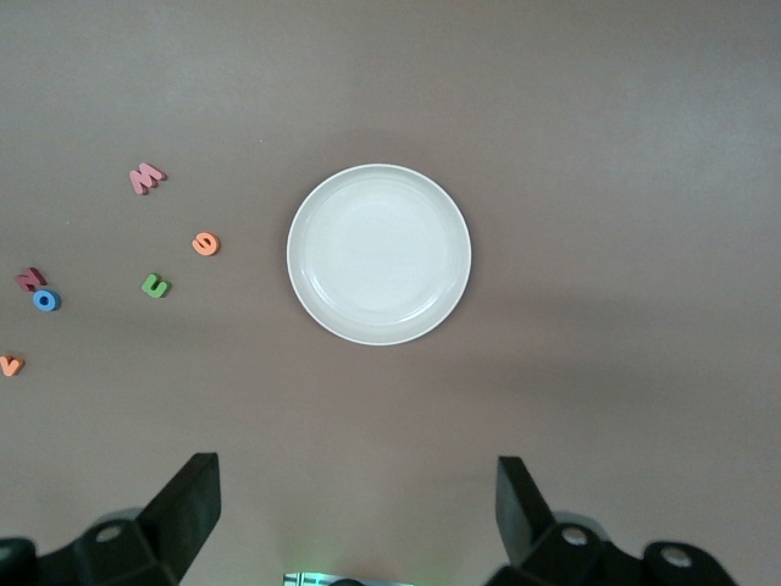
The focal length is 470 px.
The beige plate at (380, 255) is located 377 millimetres from the end effector's fingertips.
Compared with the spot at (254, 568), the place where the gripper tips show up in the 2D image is higher.
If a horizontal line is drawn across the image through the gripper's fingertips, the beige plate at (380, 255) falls above it.
